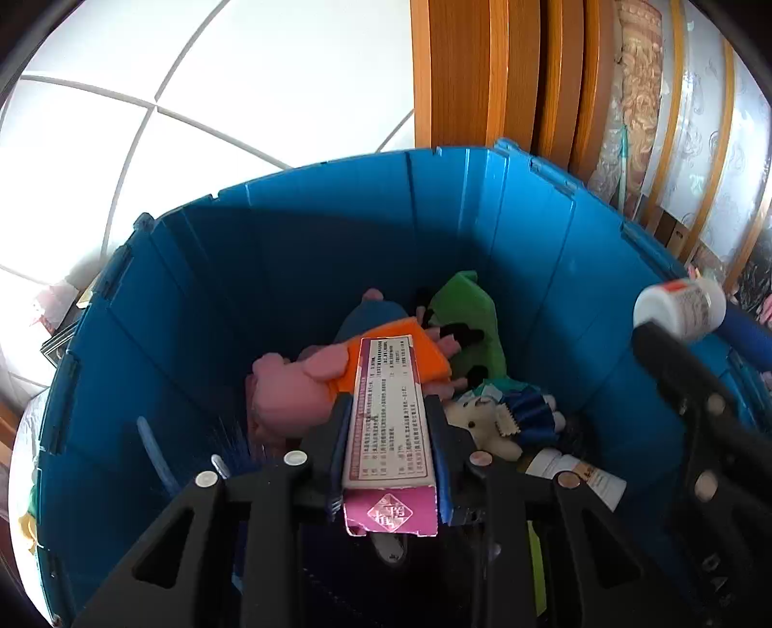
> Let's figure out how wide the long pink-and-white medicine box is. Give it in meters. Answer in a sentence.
I'd say 0.027 m.
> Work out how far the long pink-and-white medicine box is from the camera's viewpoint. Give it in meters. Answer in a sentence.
I'd estimate 0.099 m.
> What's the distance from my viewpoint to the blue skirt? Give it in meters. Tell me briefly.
Maybe 0.197 m.
